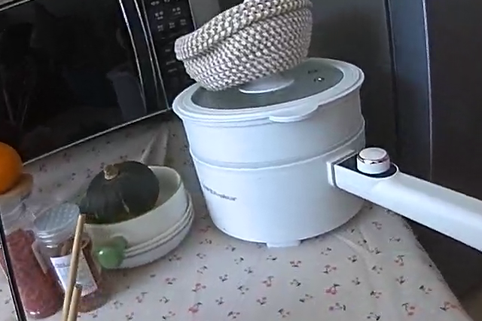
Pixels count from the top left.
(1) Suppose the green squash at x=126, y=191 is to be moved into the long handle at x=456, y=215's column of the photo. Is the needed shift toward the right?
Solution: yes
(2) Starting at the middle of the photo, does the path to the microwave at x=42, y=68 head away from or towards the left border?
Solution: towards
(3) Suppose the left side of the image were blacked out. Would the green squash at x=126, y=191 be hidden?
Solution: yes
